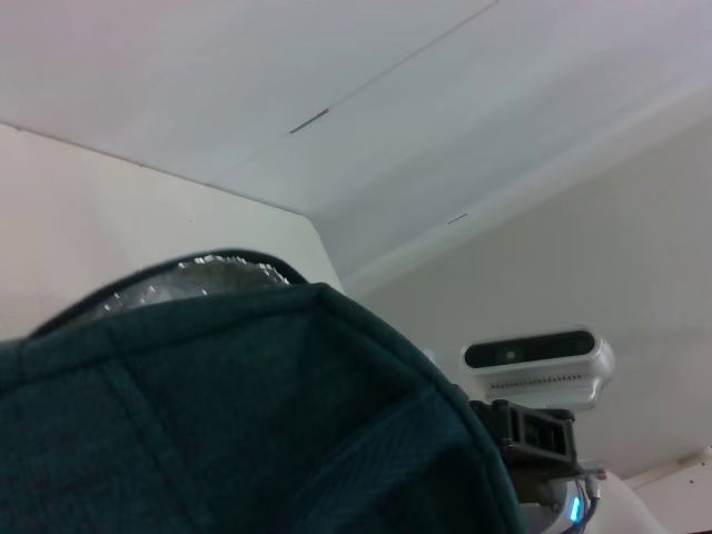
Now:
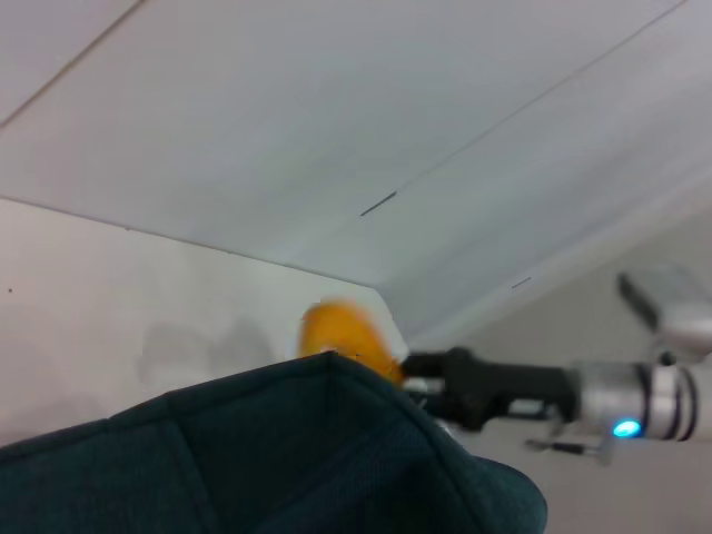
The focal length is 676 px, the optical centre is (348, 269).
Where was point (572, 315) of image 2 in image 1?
[505, 254]
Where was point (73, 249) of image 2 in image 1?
out of view
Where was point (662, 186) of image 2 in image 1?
[601, 124]
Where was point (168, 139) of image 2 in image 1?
[57, 19]
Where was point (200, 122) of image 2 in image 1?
[95, 1]
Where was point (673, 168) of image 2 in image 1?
[614, 105]
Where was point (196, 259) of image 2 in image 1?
[101, 170]
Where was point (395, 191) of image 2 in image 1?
[326, 108]
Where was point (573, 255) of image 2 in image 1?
[510, 193]
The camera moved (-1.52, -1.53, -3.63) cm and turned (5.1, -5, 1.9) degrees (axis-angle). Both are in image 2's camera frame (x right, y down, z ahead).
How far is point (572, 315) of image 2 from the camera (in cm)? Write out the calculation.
Same point in image 1: (505, 254)
Lens distortion: small
With the camera's turn undone = (505, 254) rotated by (-5.1, 5, -1.9) degrees = (569, 308)
Disparity in y = 308 − 315 = -7 px, too small to triangulate
Estimated depth ≈ 141.6 cm
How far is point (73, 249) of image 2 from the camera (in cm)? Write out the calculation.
Same point in image 1: out of view, so can't triangulate
Estimated depth ≈ 45.8 cm
